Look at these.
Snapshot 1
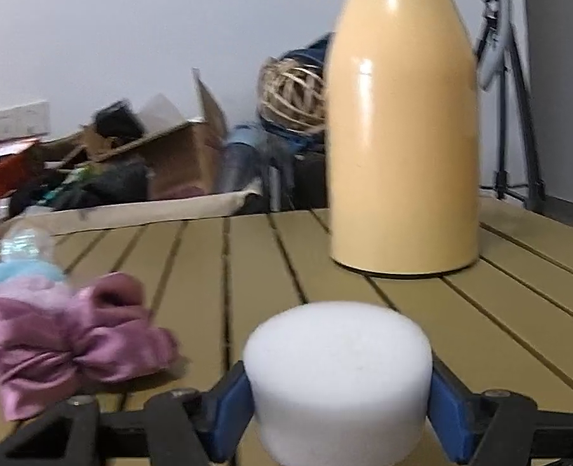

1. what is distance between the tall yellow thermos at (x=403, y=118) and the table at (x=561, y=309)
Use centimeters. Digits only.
19.1
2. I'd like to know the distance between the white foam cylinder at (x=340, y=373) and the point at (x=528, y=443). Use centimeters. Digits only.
5.3
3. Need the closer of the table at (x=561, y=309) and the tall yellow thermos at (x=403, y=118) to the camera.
table
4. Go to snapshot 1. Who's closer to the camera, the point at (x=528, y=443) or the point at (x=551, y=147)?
point at (x=528, y=443)
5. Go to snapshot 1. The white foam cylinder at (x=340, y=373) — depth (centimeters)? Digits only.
11.3
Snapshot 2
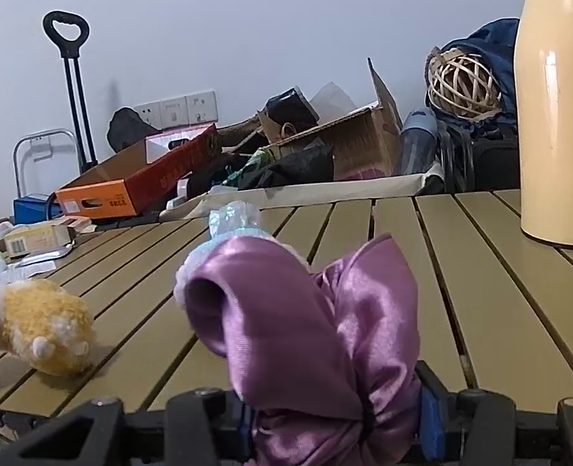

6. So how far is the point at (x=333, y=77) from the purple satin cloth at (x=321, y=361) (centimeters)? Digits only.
119.9
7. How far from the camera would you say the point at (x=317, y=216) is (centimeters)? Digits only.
65.2
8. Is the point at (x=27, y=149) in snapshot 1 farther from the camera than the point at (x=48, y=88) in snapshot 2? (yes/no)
No.
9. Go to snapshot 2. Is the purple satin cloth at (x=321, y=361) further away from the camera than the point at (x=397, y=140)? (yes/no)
No.
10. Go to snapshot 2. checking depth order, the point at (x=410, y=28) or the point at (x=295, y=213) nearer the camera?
point at (x=295, y=213)
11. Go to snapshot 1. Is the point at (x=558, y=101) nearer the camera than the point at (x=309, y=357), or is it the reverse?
point at (x=309, y=357)
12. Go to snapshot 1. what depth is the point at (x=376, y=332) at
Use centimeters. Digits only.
12.4
